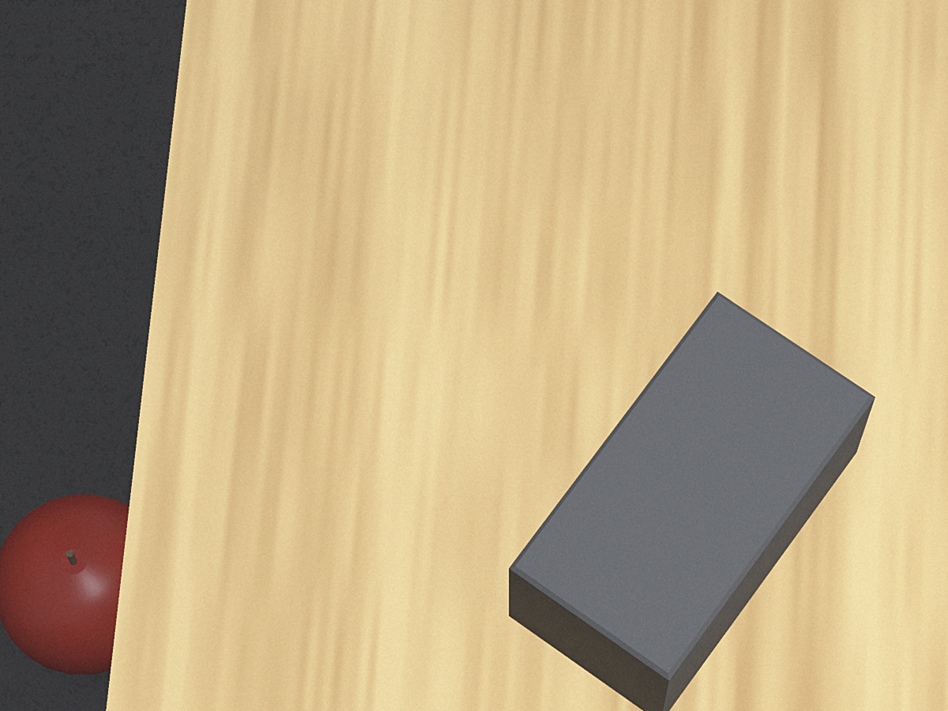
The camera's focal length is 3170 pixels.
Q: Which lies at a shorter distance from the camera: the box at pixel (x=687, y=505) or pixel (x=50, y=637)?
A: The box at pixel (x=687, y=505).
Q: Can you estimate how far pixel (x=50, y=637) is from the box at pixel (x=687, y=505) in centimetres?
A: 57.6 cm.
Q: Tell me the distance between the camera and pixel (x=55, y=618). Report lengths in centimetres.
A: 108.8 cm.
Q: Please report the distance between the lens and pixel (x=740, y=515). Report lengths in centimetres.
A: 54.9 cm.
Q: distance camera pixel (x=90, y=586)
Report lengths in centimetres.
A: 108.8 cm.
